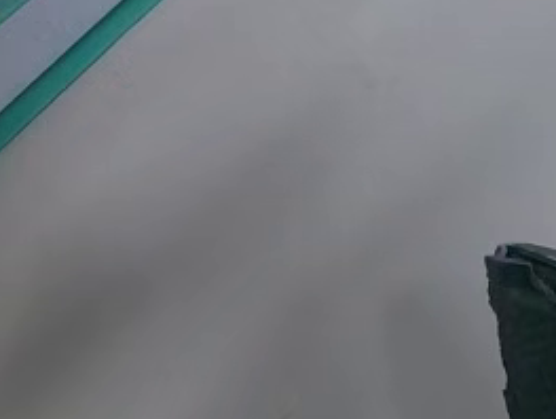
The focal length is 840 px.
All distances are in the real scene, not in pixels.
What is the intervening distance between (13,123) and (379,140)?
0.224ft

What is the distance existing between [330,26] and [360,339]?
0.224 feet

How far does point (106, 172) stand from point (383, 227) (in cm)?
5.0

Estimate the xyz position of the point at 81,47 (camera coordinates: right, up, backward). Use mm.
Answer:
(-38, 32, -160)

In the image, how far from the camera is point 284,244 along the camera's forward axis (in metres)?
0.15

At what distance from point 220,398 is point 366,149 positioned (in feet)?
0.18

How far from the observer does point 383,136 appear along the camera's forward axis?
0.16 meters

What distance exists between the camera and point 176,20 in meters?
0.17

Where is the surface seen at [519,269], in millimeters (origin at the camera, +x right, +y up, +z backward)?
(27, -7, -100)

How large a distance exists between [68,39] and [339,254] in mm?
64

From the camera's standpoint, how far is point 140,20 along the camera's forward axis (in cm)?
16.7

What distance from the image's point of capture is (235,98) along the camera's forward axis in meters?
0.16

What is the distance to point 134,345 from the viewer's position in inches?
5.21

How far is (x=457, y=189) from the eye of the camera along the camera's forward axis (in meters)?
0.16

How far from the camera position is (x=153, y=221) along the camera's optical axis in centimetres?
14.4

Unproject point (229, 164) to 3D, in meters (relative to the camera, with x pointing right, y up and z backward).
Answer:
(-0.009, 0.008, -0.153)

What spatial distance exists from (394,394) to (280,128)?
0.05 m

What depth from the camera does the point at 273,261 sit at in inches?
5.69
